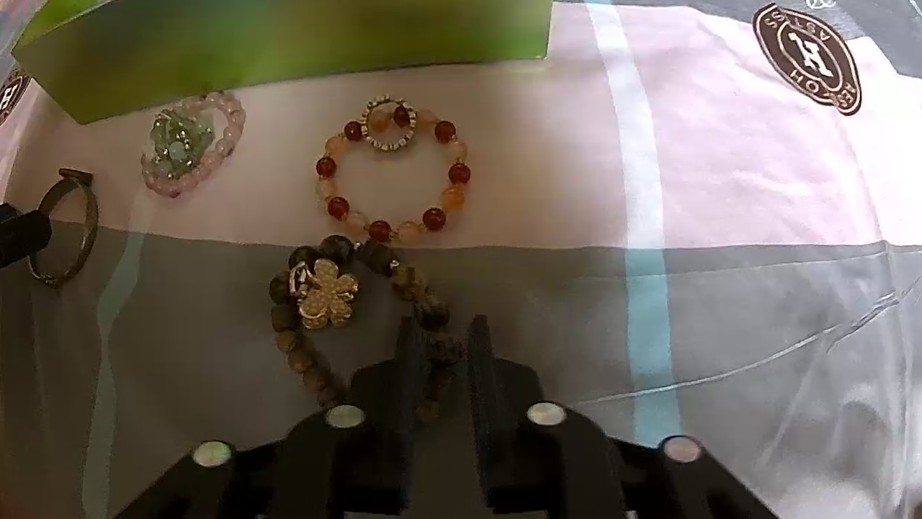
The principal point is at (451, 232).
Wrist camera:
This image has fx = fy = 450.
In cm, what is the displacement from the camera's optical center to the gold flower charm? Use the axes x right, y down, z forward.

-3.7, 2.4, 13.7

